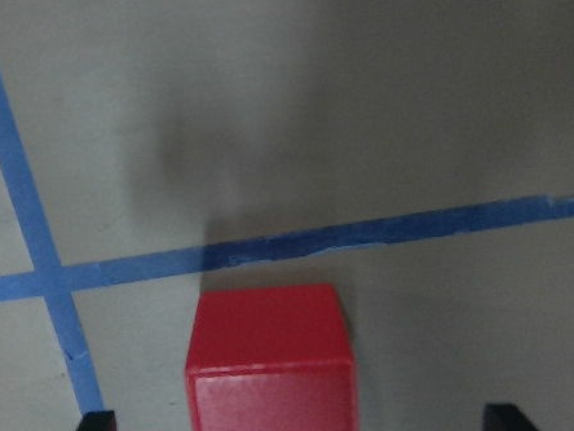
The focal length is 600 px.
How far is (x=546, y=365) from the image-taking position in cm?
23.3

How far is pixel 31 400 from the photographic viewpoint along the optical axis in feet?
0.751

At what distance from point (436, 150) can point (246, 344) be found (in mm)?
89

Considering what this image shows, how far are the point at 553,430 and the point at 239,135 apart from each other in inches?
6.68

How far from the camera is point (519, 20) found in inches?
7.48

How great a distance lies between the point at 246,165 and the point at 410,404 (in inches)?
4.50

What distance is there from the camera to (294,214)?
0.208 m

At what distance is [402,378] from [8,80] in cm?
17.6

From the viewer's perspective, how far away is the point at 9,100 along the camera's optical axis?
0.625 ft

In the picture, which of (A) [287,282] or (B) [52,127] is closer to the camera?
(B) [52,127]

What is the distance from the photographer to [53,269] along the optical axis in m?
0.211

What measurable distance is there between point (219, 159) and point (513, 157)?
0.098 m

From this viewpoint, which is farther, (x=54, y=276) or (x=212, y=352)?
(x=54, y=276)

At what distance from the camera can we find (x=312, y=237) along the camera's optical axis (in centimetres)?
21.2

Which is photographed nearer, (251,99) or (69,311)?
(251,99)

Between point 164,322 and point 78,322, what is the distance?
0.032 metres

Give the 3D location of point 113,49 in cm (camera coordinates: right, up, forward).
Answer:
(-5.5, 5.3, 18.7)

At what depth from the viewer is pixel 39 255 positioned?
20.9cm

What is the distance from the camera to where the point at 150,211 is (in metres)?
0.206

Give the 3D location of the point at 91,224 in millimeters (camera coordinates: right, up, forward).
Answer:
(-68, -3, 206)

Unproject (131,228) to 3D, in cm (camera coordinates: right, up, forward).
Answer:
(-5.5, -0.5, 20.7)
